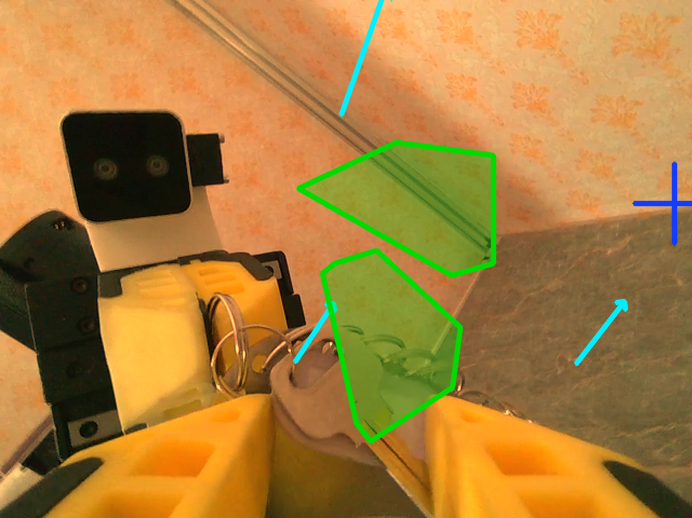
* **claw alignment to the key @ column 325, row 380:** Left: 0.6 cm; up: 0.5 cm
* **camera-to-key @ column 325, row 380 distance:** 9.5 cm
